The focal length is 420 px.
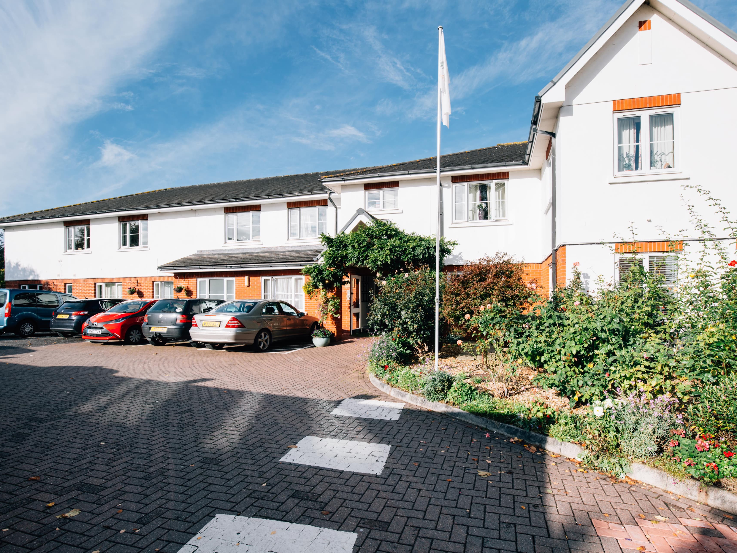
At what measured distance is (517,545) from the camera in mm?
3154

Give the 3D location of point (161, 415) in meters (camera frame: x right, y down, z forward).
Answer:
(-3.06, 2.06, 6.27)

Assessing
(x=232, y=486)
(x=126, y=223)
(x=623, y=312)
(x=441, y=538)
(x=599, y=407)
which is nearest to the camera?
(x=441, y=538)

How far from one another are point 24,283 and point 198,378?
2135 cm

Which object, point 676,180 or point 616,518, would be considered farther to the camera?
point 676,180

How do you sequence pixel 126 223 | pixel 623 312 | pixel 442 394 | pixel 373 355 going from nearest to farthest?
pixel 623 312 → pixel 442 394 → pixel 373 355 → pixel 126 223

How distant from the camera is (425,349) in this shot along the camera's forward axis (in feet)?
33.0

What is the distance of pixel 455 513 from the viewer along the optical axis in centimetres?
357

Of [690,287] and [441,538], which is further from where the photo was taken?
[690,287]

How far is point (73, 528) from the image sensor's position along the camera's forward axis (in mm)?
3282

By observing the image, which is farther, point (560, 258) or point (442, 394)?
point (560, 258)

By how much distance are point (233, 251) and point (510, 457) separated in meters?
17.5

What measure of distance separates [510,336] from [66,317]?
53.5ft

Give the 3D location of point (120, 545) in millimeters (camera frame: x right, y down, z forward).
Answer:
(-1794, 1951, 3074)

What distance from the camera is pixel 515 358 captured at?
6551 millimetres

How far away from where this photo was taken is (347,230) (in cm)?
1559

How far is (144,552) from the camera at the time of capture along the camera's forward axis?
300cm

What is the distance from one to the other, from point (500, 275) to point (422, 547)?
22.8 ft

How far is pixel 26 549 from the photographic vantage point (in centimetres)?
300

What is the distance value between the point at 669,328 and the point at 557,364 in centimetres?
138

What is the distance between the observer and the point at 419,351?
33.1 ft

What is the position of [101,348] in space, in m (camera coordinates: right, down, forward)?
(-8.52, 2.31, 13.54)

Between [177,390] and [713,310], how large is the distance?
8215 millimetres
